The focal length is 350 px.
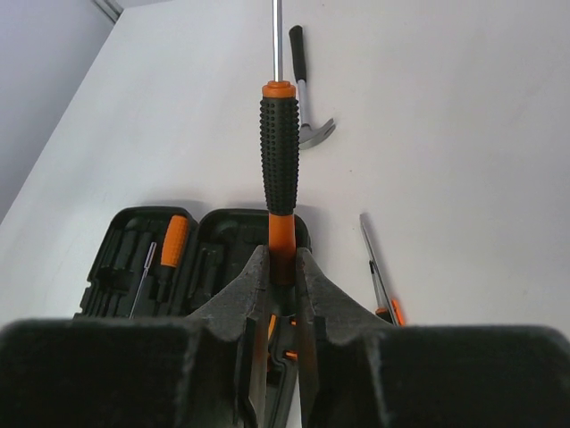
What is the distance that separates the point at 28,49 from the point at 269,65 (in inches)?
20.66

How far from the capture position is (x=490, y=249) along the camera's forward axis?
1.027 ft

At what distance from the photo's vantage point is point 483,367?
32mm

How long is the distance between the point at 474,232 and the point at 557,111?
0.148 m

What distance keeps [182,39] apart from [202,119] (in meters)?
0.214

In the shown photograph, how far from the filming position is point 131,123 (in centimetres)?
60.4

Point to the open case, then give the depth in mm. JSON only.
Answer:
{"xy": [124, 228], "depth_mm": 482}

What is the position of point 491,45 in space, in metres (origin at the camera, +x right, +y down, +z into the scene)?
(0.235, -0.191, 0.390)

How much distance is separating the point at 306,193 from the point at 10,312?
506 mm

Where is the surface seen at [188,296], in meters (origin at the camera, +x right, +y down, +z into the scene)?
(-0.108, 0.092, 0.391)

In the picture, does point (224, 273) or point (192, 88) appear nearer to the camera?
point (224, 273)

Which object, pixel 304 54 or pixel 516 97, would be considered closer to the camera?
pixel 516 97

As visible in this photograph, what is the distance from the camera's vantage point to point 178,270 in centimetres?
40.4

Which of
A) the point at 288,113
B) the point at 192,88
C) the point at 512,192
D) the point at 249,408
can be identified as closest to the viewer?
the point at 249,408

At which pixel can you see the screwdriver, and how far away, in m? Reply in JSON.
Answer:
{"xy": [279, 152], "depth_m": 0.115}

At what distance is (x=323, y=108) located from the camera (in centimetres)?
44.9

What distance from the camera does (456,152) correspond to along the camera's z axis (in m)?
0.359

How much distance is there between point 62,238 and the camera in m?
0.562

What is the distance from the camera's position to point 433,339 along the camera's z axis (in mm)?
34
